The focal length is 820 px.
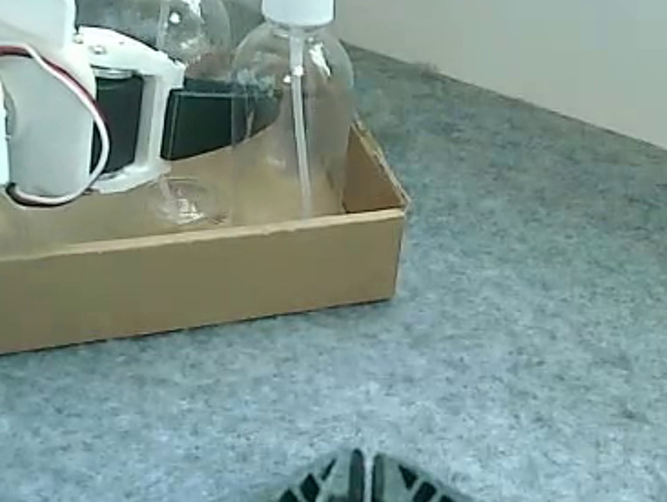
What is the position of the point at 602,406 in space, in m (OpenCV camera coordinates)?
(0.094, 0.054, 0.278)

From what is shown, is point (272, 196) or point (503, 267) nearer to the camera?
point (272, 196)

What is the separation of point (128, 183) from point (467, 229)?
15.0 centimetres

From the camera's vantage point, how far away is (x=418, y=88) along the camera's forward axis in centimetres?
48.2

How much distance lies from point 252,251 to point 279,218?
0.040m

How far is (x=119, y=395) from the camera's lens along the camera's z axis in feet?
0.909

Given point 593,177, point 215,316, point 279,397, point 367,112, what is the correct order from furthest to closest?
point 367,112
point 593,177
point 215,316
point 279,397

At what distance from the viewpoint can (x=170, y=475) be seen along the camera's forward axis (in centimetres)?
25.0

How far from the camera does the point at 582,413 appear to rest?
0.276 metres

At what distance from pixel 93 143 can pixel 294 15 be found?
74mm

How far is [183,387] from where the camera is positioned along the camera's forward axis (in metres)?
0.280

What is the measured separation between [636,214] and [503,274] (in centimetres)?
8.9

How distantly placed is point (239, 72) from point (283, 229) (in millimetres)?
55

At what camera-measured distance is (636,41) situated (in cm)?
42.5

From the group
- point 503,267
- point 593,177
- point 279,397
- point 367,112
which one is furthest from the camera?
point 367,112

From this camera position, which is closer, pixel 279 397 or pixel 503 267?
pixel 279 397

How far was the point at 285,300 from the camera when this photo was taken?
12.00 inches

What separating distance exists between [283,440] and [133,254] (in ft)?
0.252

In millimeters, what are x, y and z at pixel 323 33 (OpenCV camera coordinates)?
(-3, -73, 286)

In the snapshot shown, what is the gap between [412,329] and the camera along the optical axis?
309 mm

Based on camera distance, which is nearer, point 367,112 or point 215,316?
point 215,316

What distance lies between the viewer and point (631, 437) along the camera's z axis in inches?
10.53

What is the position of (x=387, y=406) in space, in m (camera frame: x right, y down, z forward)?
(0.018, 0.053, 0.276)
